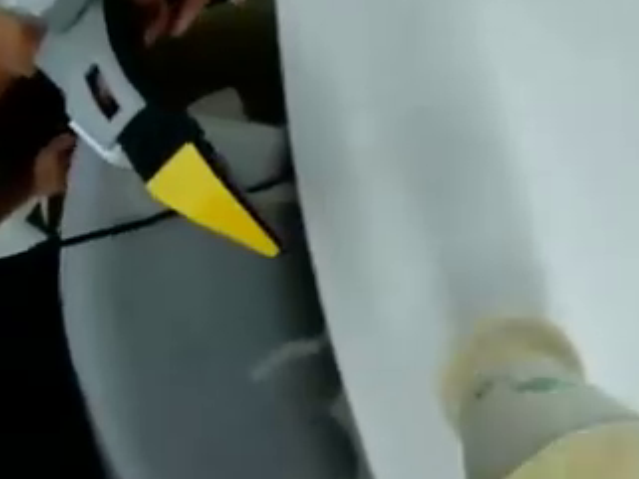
Input: Any idea how far the surface at column 446, row 352 is from the surface at column 279, row 159?
Output: The distance is about 20.5 centimetres.
Input: Between the surface at column 634, row 340 and the surface at column 347, row 442, what's the distance?
Output: I'd say 25.2 centimetres.
Input: Tell me the distance between the camera and the surface at column 337, row 88.
Output: It's roughly 33.3 centimetres from the lens.
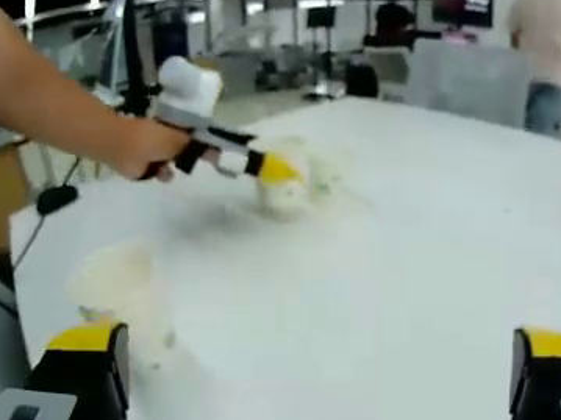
Input: Any idea how far the surface at column 89, row 22 is from the surface at column 91, row 339?
Output: The distance is about 704.5 centimetres.
Input: Between the surface at column 525, row 295 and the surface at column 299, row 372, what's the distance?
Output: I'd say 25.5 centimetres.
Input: Tell me the distance between the camera and the surface at column 477, row 227.
Output: It's roughly 40.8 centimetres from the lens.
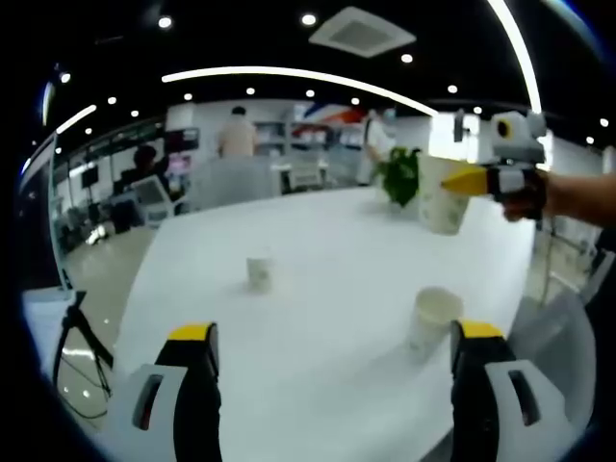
Input: Any idea how far the surface at column 408, row 139 is from the surface at column 287, row 101?
Output: The distance is about 405.9 centimetres.
Input: Between the surface at column 431, row 277 and the surface at column 171, row 159, what's the distance?
Output: I'd say 314.9 centimetres.
Input: Tell me the distance between the camera and the surface at column 431, row 277.
Output: It's roughly 46.0 centimetres from the lens.
